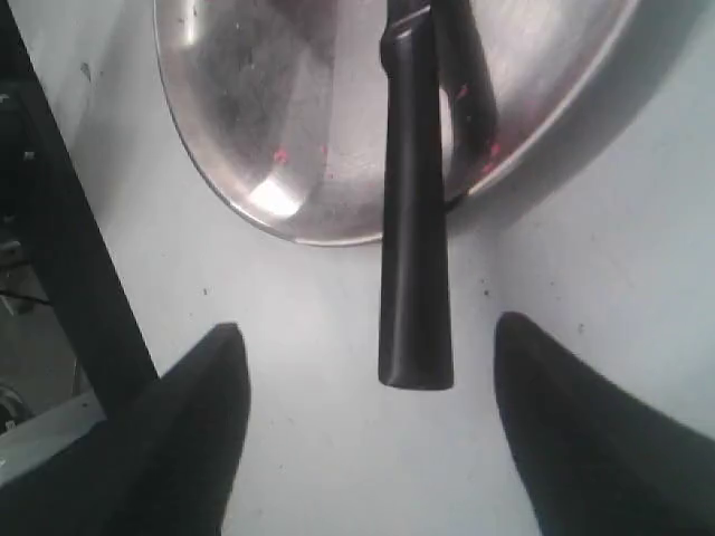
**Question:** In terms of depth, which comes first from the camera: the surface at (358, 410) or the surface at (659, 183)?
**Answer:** The surface at (659, 183), by the look of it.

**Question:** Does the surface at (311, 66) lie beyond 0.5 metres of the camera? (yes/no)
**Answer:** No

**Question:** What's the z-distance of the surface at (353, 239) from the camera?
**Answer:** Looks like 0.205 metres.

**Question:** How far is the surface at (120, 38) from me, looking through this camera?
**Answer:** Its depth is about 0.381 metres.

